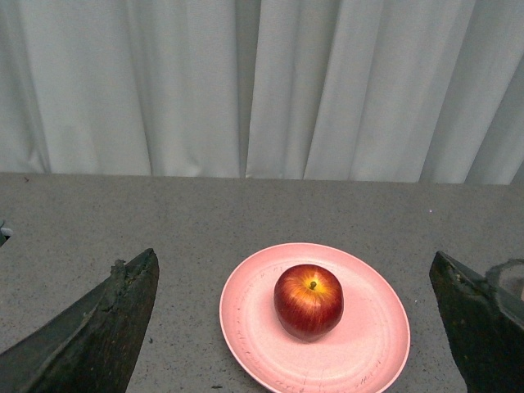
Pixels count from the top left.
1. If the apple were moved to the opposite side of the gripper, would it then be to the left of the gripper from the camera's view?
Yes
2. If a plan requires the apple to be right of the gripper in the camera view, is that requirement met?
Yes
